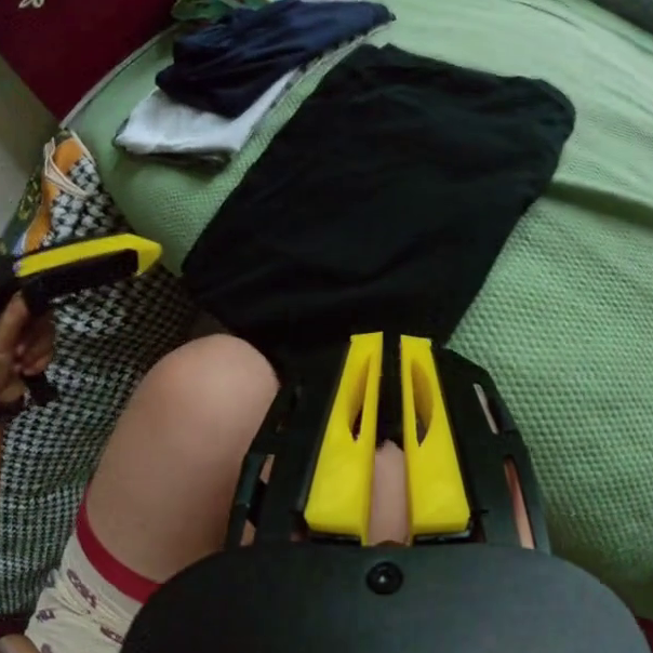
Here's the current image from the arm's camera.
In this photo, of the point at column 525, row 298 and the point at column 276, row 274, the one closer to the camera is the point at column 525, row 298.
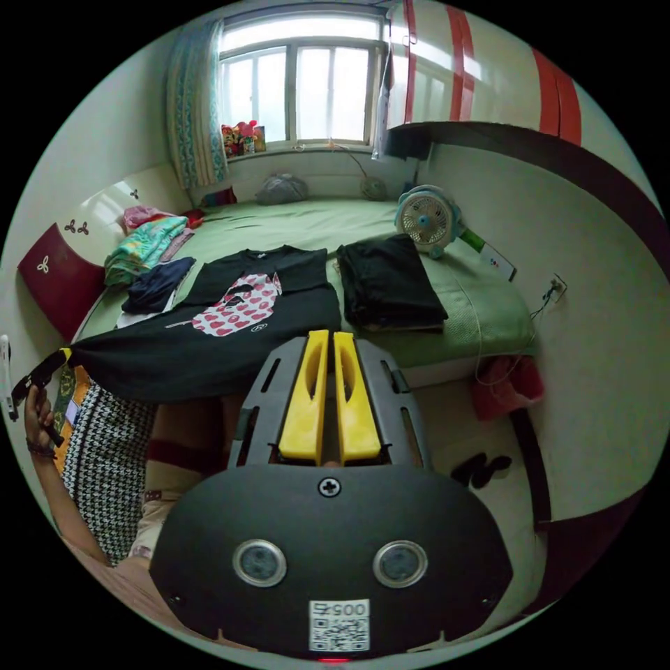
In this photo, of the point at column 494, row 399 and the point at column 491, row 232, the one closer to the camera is the point at column 494, row 399.
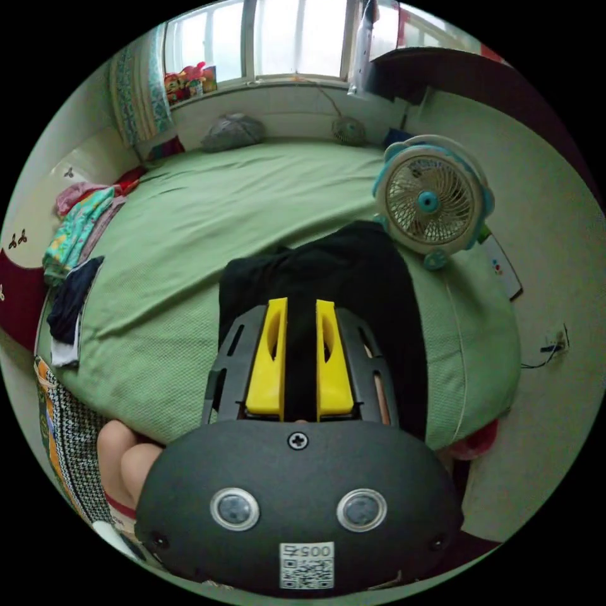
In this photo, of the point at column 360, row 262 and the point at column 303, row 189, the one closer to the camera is the point at column 360, row 262.
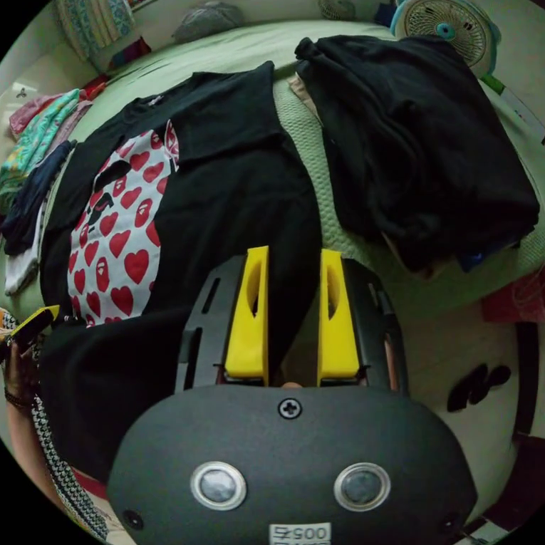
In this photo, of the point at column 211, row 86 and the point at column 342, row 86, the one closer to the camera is the point at column 342, row 86.
